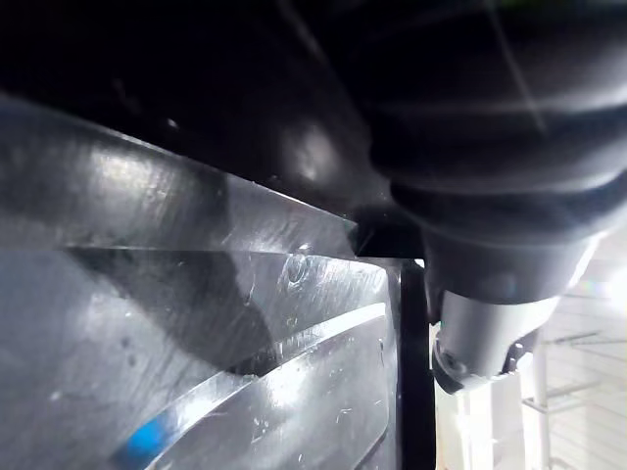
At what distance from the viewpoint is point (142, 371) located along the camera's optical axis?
0.244 ft

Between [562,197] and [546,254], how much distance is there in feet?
0.066

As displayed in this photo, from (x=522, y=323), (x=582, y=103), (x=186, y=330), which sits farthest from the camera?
(x=522, y=323)

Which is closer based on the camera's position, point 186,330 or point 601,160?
point 601,160

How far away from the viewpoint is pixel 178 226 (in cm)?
7.9

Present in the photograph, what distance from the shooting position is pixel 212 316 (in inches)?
3.53

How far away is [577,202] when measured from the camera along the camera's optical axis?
0.223 feet

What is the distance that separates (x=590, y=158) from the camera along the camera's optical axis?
0.060 metres

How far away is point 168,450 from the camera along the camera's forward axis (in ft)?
0.230

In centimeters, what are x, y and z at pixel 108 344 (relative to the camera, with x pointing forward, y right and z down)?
(7.1, -5.0, 2.3)

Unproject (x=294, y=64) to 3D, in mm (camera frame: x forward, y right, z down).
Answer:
(81, -7, -49)

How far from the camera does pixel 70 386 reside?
0.216ft

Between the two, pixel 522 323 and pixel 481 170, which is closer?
pixel 481 170

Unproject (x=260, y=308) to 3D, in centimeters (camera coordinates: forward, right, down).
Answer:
(10.4, -2.1, 2.2)

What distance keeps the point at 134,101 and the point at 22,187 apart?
0.027 m

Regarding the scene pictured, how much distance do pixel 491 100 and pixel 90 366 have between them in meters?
0.107

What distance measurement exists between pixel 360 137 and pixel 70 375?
0.103m

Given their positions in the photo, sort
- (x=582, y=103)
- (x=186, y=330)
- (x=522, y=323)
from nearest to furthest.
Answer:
(x=582, y=103) → (x=186, y=330) → (x=522, y=323)

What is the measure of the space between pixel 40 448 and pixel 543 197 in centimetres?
12.3

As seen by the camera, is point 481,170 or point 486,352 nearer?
point 481,170

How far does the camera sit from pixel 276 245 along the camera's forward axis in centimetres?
11.2

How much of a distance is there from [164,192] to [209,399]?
59 millimetres

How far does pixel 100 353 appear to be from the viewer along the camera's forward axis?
0.070 m
